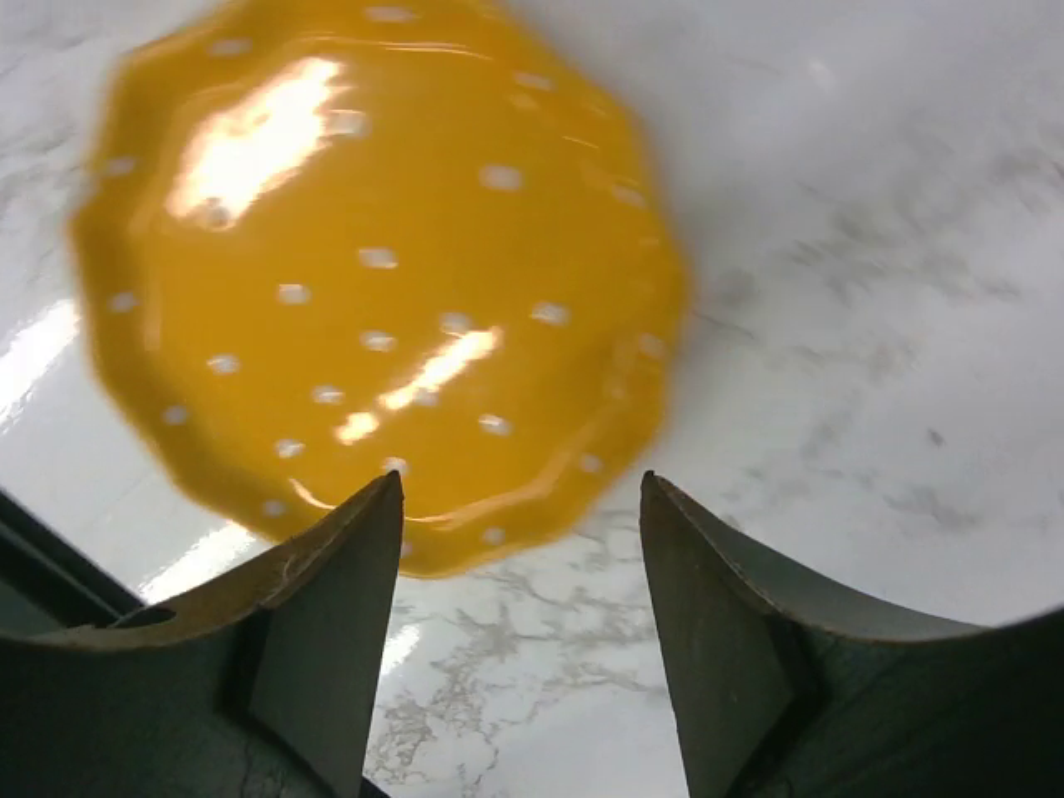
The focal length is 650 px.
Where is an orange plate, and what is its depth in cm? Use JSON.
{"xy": [374, 248], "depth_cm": 20.8}
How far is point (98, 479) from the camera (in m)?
0.263
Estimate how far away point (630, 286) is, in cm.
21.1
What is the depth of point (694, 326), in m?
0.226
